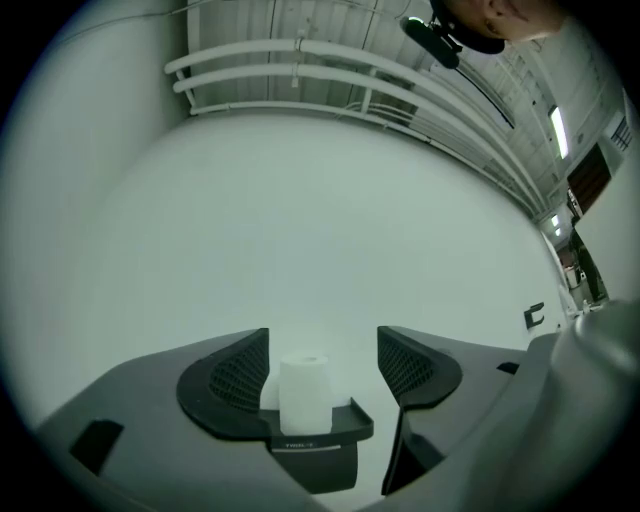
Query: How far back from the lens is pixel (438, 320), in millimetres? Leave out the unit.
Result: 295
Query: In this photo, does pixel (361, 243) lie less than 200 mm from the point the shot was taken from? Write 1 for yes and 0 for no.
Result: 0
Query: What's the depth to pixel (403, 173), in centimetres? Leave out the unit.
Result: 60.3
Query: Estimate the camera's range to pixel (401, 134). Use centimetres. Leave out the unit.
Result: 92.2
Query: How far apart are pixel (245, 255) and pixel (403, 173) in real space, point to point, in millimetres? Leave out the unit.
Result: 731
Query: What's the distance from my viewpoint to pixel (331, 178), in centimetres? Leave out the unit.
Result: 48.0
